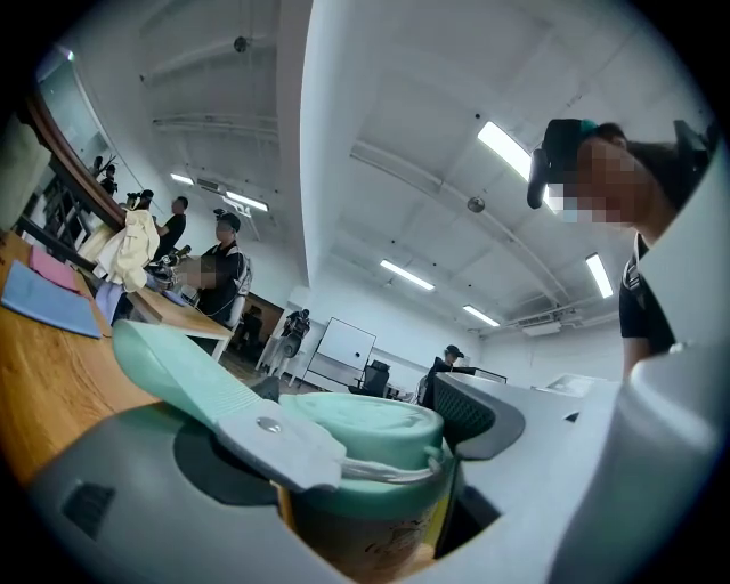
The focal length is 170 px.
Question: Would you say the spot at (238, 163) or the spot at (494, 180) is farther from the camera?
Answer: the spot at (238, 163)

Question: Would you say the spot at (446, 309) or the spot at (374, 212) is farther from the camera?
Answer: the spot at (446, 309)

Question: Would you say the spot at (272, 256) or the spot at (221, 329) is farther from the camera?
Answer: the spot at (272, 256)

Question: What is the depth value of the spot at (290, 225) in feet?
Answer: 6.5 ft

